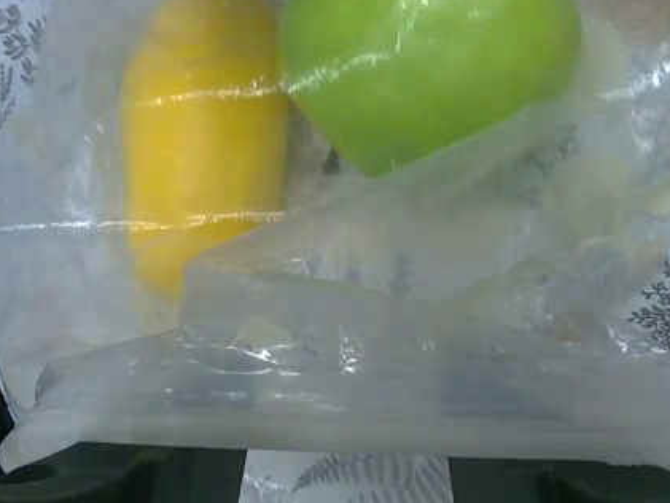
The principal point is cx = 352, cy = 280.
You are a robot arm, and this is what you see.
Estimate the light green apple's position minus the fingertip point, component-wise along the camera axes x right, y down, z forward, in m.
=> [0.020, -0.080, -0.002]
